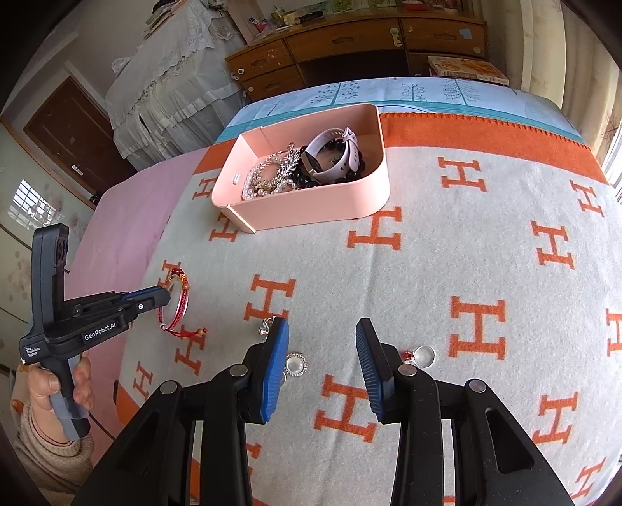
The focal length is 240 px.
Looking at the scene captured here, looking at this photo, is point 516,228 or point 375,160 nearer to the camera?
point 516,228

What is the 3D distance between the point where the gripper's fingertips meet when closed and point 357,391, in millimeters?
63

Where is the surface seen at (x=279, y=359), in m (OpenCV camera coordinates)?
(-0.017, 0.037, 0.090)

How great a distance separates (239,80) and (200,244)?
1.17 meters

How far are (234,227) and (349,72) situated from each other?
1.10 m

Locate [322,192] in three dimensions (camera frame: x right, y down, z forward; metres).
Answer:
(0.001, -0.060, 0.182)

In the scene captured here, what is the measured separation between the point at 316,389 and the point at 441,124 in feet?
1.04

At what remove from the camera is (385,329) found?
0.17m

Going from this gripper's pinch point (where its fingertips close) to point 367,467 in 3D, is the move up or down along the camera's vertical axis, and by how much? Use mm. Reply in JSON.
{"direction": "down", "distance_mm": 108}

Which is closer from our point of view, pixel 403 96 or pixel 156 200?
pixel 403 96

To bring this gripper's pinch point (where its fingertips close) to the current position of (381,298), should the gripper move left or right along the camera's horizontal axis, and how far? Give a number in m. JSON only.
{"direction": "right", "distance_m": 0.045}

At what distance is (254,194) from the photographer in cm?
26.3

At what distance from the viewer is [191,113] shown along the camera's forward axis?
1039 mm

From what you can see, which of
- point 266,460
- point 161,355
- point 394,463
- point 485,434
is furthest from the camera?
point 161,355

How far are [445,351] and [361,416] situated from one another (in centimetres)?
7.6

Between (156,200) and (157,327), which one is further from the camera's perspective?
(156,200)

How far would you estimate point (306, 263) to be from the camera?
8.30 inches

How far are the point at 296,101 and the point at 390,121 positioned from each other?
0.21 meters

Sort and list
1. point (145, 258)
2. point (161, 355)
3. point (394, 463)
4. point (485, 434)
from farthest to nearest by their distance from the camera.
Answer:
point (145, 258) → point (161, 355) → point (394, 463) → point (485, 434)

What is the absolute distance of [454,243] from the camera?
173mm

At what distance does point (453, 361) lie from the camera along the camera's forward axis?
14.0 cm

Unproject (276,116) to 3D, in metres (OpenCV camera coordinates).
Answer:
(-0.080, -0.267, 0.356)

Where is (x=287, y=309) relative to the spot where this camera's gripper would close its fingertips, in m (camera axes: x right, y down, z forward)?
(-0.030, -0.001, 0.070)

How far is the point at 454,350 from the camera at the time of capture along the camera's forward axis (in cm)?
14.3

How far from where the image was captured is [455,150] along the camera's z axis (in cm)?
20.8

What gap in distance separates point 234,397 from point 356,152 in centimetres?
22.1

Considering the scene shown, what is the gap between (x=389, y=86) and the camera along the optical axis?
30.3 cm
